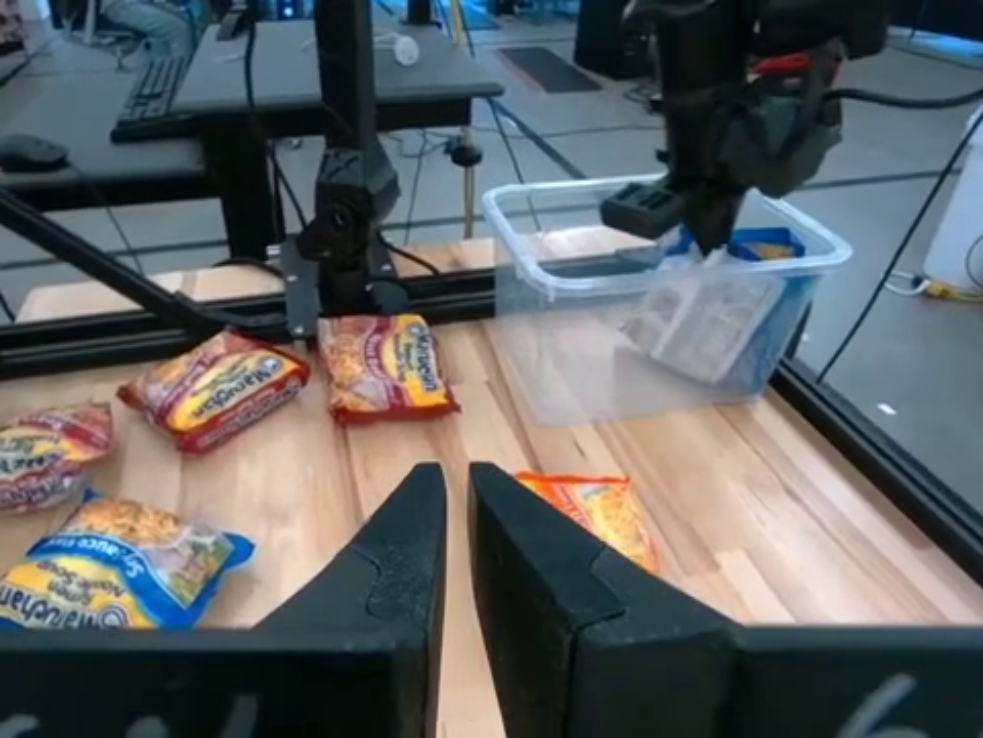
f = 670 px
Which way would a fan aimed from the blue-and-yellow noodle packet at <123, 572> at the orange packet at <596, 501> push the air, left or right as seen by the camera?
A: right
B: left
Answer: A
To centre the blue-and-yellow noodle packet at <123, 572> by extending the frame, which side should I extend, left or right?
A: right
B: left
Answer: B
